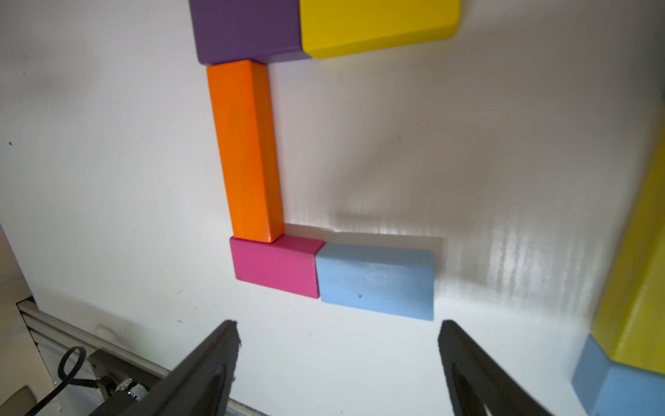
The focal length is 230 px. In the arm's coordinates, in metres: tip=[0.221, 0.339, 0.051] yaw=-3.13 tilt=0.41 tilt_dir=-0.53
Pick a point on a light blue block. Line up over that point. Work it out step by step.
Light blue block: at (376, 281)
Spot straight below the gripper: (357, 292)
Offset right in the image ≈ 0.010 m
Offset up in the image ≈ 0.009 m
Image right, in the arm's axes = (cos(yaw), sin(yaw)) = (cos(-3.13), sin(-3.13)) = (-1.000, -0.012)
Image up, in the arm's axes = (-sin(yaw), cos(yaw)) = (0.012, -1.000)
Move = offset right × image right + offset up × image up = 0.010 × (-1.000, -0.012) + 0.009 × (0.012, -1.000) = (-0.010, -0.009) m
Goal = tip + move = (0.221, 0.339) + (-0.010, -0.009) = (0.211, 0.330) m
Distance to move = √((-0.010)² + (-0.009)²) = 0.013 m
Lined up to begin with (within 0.02 m)? 0.013 < 0.02, so yes
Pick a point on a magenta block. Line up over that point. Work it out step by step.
Magenta block: at (275, 268)
Spot straight below the gripper: (357, 292)
Offset right in the image ≈ -0.050 m
Offset up in the image ≈ 0.005 m
Image right, in the arm's axes = (cos(yaw), sin(yaw)) = (cos(-3.13), sin(-3.13)) = (-1.000, -0.012)
Image up, in the arm's axes = (-sin(yaw), cos(yaw)) = (0.012, -1.000)
Move = offset right × image right + offset up × image up = -0.050 × (-1.000, -0.012) + 0.005 × (0.012, -1.000) = (0.050, -0.004) m
Goal = tip + move = (0.221, 0.339) + (0.050, -0.004) = (0.271, 0.335) m
Distance to move = √(0.050² + (-0.004)²) = 0.050 m
Lined up to begin with (within 0.02 m)? 0.050 ≥ 0.02, so no
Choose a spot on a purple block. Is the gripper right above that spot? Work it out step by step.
Purple block: at (246, 28)
Spot straight below the gripper: (357, 292)
Offset right in the image ≈ -0.056 m
Offset up in the image ≈ 0.121 m
Image right, in the arm's axes = (cos(yaw), sin(yaw)) = (cos(-3.13), sin(-3.13)) = (-1.000, -0.012)
Image up, in the arm's axes = (-sin(yaw), cos(yaw)) = (0.012, -1.000)
Move = offset right × image right + offset up × image up = -0.056 × (-1.000, -0.012) + 0.121 × (0.012, -1.000) = (0.057, -0.120) m
Goal = tip + move = (0.221, 0.339) + (0.057, -0.120) = (0.278, 0.219) m
Distance to move = √(0.057² + (-0.120)²) = 0.133 m
Lined up (within 0.02 m)? 0.133 ≥ 0.02, so no
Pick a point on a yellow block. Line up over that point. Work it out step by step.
Yellow block: at (378, 25)
Spot straight below the gripper: (357, 292)
Offset right in the image ≈ 0.006 m
Offset up in the image ≈ 0.114 m
Image right, in the arm's axes = (cos(yaw), sin(yaw)) = (cos(-3.13), sin(-3.13)) = (-1.000, -0.012)
Image up, in the arm's axes = (-sin(yaw), cos(yaw)) = (0.012, -1.000)
Move = offset right × image right + offset up × image up = 0.006 × (-1.000, -0.012) + 0.114 × (0.012, -1.000) = (-0.005, -0.114) m
Goal = tip + move = (0.221, 0.339) + (-0.005, -0.114) = (0.216, 0.225) m
Distance to move = √((-0.005)² + (-0.114)²) = 0.114 m
Lined up to begin with (within 0.02 m)? 0.114 ≥ 0.02, so no
